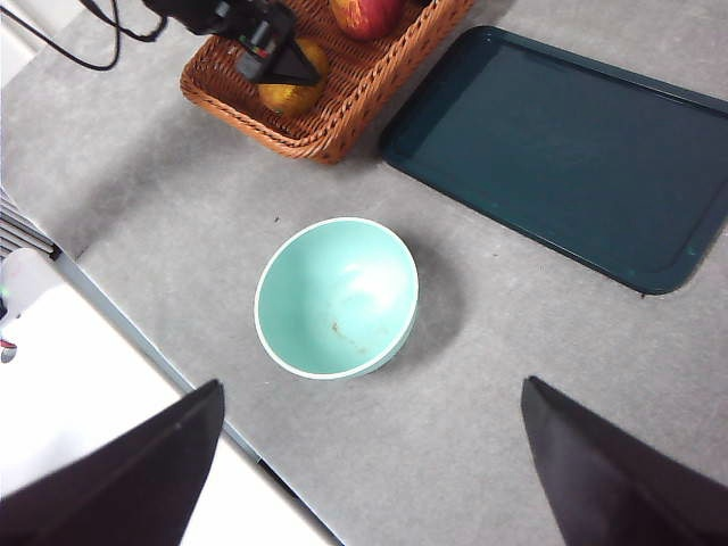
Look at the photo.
Seen from the wrist camera, the wicker basket at column 353, row 110 sits off the gripper axis vertically, at 1.7 in up.
The left-right offset of the bowl at column 337, row 290 with respect to the end effector is 1.1 in left.
In the pointing direction, the distance still to close between the jaws and the bowl at column 337, row 290 is 10.7 in.
The side-to-side move that centers the gripper on the wicker basket at column 353, row 110 is 0.6 in left.
In the gripper's forward direction, the gap from the tips to the wicker basket at column 353, row 110 measures 12.9 in.
